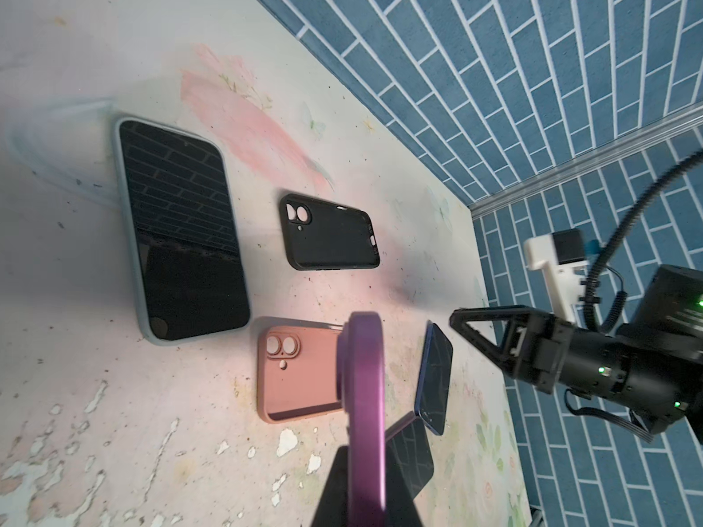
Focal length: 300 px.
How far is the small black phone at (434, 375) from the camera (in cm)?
43.7
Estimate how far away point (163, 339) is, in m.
0.192
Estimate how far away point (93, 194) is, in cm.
19.0
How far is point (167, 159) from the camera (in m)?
0.219
